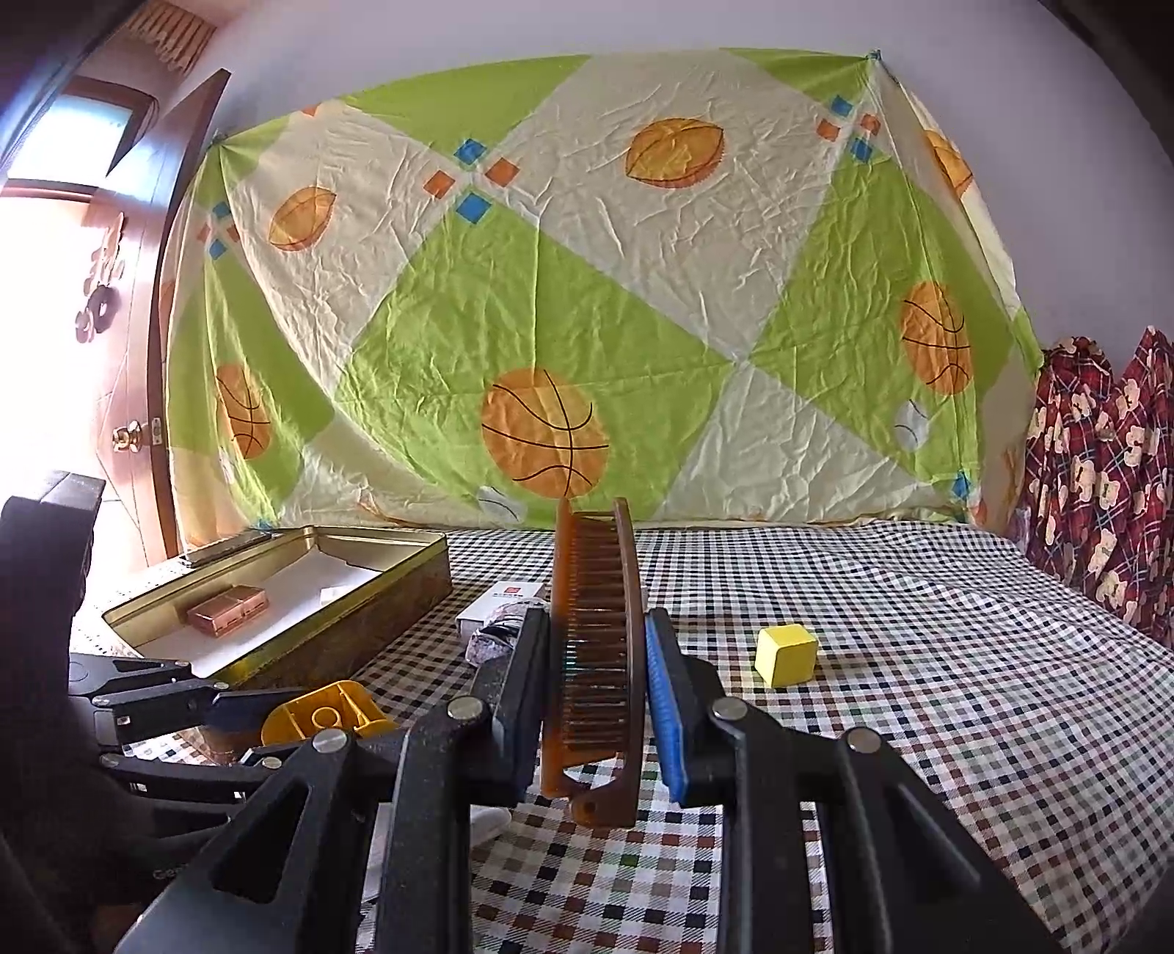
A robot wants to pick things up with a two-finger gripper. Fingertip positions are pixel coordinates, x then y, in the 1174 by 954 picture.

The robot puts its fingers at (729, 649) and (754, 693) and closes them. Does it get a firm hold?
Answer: No

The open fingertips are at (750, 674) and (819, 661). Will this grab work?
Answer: Yes

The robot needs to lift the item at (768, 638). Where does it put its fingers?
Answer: [[745, 671], [819, 658]]

